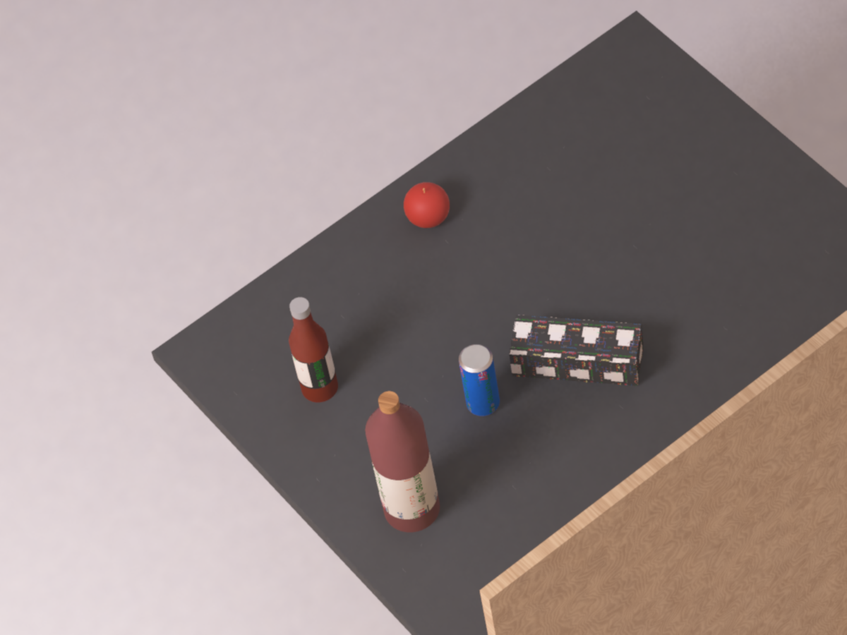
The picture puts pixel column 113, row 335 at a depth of 5.65 metres.
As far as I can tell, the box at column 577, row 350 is 4.64 metres from the camera.
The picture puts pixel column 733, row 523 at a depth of 4.32 metres.
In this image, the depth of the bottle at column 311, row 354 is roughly 4.60 metres.
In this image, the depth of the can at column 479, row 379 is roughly 4.58 metres.
